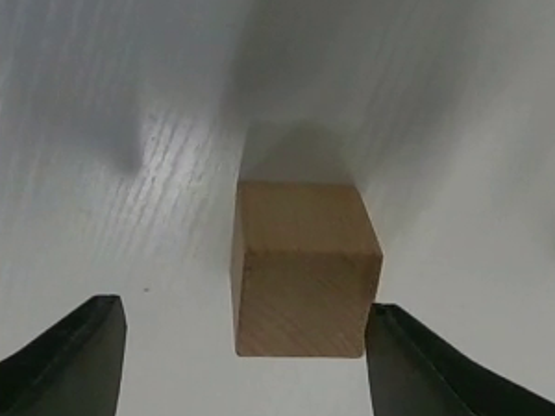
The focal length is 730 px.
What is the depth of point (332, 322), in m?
0.162
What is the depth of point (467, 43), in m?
0.159
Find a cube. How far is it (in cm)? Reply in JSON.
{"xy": [306, 257], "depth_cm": 15.3}
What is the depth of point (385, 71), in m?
0.161
